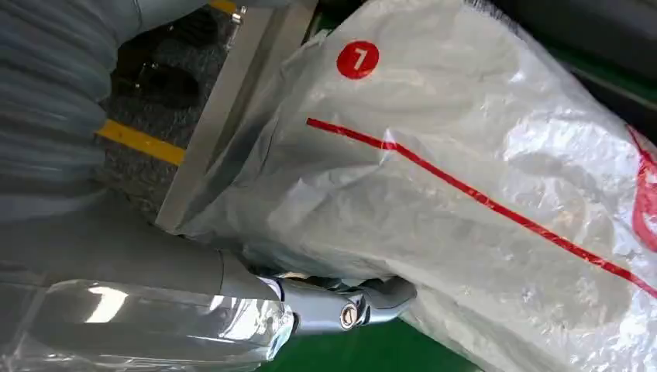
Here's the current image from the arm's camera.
Q1. What distance separates the spot at (528, 22) from the camera?
A1. 163mm

Q2. How far is the spot at (633, 84) to the spot at (528, 22)?
A2. 70mm

Q3. Estimate the camera's range to the spot at (631, 17).
A3. 156mm

